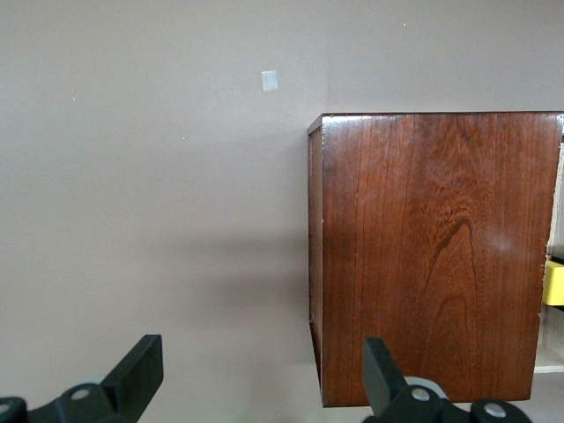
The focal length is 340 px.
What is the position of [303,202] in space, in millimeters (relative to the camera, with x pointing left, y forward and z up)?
(-31, 572, 22)

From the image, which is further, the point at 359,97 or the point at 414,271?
the point at 359,97

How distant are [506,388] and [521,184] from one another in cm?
24.6

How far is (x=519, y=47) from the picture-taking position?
53.6cm

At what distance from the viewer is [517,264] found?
0.38 m

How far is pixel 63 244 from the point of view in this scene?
1.894 feet

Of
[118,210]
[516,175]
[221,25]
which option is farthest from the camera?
[118,210]

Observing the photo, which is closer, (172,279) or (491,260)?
(491,260)

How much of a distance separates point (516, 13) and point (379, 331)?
531 mm

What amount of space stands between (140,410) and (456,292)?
35.9cm

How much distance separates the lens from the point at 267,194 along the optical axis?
0.57 metres

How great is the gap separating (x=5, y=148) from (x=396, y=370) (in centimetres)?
67.3

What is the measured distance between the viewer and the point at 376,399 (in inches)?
4.99

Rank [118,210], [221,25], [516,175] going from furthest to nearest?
[118,210]
[221,25]
[516,175]

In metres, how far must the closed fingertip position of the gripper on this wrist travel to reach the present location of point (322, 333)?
0.25

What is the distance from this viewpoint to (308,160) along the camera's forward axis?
546 mm

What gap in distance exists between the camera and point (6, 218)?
568 mm

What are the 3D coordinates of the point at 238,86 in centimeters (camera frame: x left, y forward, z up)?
(7.3, 53.8, 20.3)

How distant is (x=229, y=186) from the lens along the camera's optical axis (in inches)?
22.25

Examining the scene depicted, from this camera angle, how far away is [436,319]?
0.39m

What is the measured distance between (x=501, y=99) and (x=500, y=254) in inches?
12.19

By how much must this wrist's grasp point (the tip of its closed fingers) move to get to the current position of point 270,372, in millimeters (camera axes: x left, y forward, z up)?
(17, 460, -226)

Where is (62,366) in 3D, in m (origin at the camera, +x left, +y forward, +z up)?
(0.405, 0.615, -0.274)

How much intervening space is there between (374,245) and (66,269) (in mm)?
524

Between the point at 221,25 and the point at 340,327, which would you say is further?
the point at 221,25

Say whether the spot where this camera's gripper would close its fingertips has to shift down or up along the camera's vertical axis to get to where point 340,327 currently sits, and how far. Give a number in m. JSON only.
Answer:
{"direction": "down", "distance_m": 0.066}

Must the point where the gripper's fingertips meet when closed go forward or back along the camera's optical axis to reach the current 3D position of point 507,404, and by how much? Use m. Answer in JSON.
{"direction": "back", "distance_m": 0.069}
